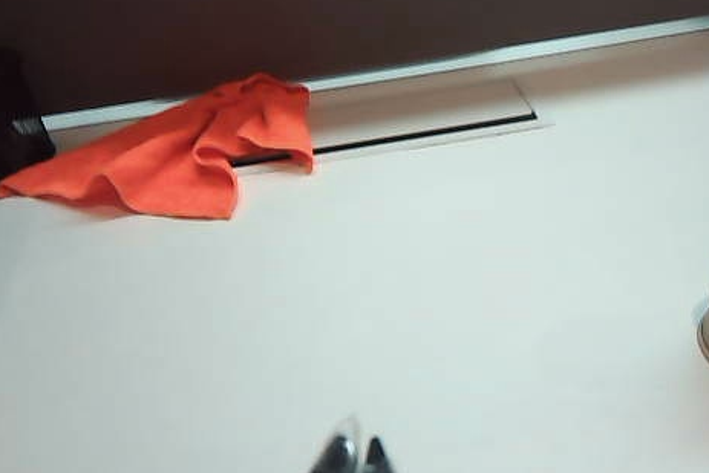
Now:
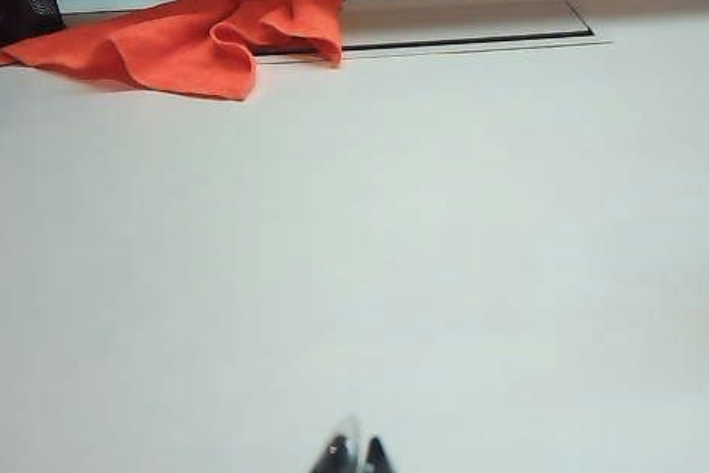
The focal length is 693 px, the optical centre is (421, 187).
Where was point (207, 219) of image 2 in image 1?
[210, 352]
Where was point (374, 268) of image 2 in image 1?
[359, 390]
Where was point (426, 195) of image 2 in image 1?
[399, 308]
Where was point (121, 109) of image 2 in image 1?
[119, 237]
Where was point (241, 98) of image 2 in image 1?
[227, 217]
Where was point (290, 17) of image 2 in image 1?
[263, 126]
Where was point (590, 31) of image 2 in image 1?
[533, 114]
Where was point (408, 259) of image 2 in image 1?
[387, 377]
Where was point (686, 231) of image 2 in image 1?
[620, 328]
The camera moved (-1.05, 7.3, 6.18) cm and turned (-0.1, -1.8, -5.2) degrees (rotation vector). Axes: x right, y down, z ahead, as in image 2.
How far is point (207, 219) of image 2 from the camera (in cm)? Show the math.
In image 1: (210, 352)
Lens distortion: small
Without the rotation = (210, 352) rotated by (0.1, 1.8, 5.2) degrees = (220, 331)
Shift in y = 331 - 219 = 112 px
Pixels from centre = 331 - 187 = 144 px
Depth = (focal length * move down - pixels from centre * move ahead) / shift = (693 * 7.3 - 144 * 6.18) / 112 = (5058.9 - 889.92) / 112 = 4168.98 / 112 = 37.2 cm
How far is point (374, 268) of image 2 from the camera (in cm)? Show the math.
In image 1: (359, 390)
Lens distortion: small
Without the rotation = (359, 390) rotated by (0.1, 1.8, 5.2) degrees = (363, 383)
Shift in y = 383 - 268 = 115 px
Pixels from centre = 383 - 187 = 196 px
Depth = (focal length * move down - pixels from centre * move ahead) / shift = (693 * 7.3 - 196 * 6.18) / 115 = (5058.9 - 1211.28) / 115 = 3847.62 / 115 = 33.5 cm
